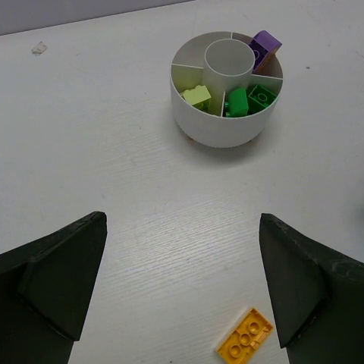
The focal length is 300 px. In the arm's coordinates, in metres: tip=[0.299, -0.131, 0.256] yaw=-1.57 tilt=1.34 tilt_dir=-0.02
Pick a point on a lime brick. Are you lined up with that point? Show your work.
Lime brick: pixel (196, 96)
Going straight down, the gripper lands at: (177, 284)
Error right in the image ≈ 0.018 m
Error up in the image ≈ 0.211 m
Image right, in the arm's axes = (cos(yaw), sin(yaw)) = (cos(-1.57), sin(-1.57)) = (0.001, -1.000)
Image up, in the arm's axes = (-sin(yaw), cos(yaw)) = (1.000, 0.001)
Move = error right × image right + error up × image up = 0.018 × (0.001, -1.000) + 0.211 × (1.000, 0.001) = (0.211, -0.018) m
Goal = tip + move = (0.299, -0.131) + (0.211, -0.018) = (0.510, -0.149) m
Distance to move = √(0.211² + (-0.018)²) = 0.212 m
Lined up (within 0.02 m)? 0.212 ≥ 0.02, so no
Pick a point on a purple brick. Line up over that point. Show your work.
Purple brick: pixel (265, 47)
Going straight down, the gripper lands at: (177, 284)
Error right in the image ≈ 0.107 m
Error up in the image ≈ 0.278 m
Image right, in the arm's axes = (cos(yaw), sin(yaw)) = (cos(-1.57), sin(-1.57)) = (0.001, -1.000)
Image up, in the arm's axes = (-sin(yaw), cos(yaw)) = (1.000, 0.001)
Move = error right × image right + error up × image up = 0.107 × (0.001, -1.000) + 0.278 × (1.000, 0.001) = (0.278, -0.107) m
Goal = tip + move = (0.299, -0.131) + (0.278, -0.107) = (0.577, -0.238) m
Distance to move = √(0.278² + (-0.107)²) = 0.298 m
Lined up to begin with (within 0.02 m)? 0.298 ≥ 0.02, so no
